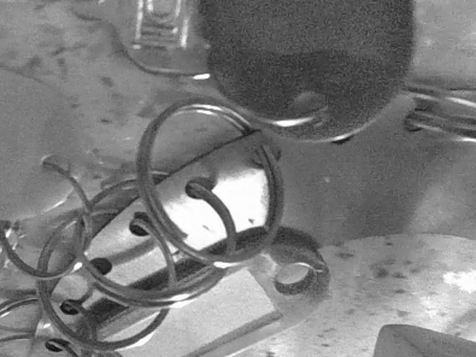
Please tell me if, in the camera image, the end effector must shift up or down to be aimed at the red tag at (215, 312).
up
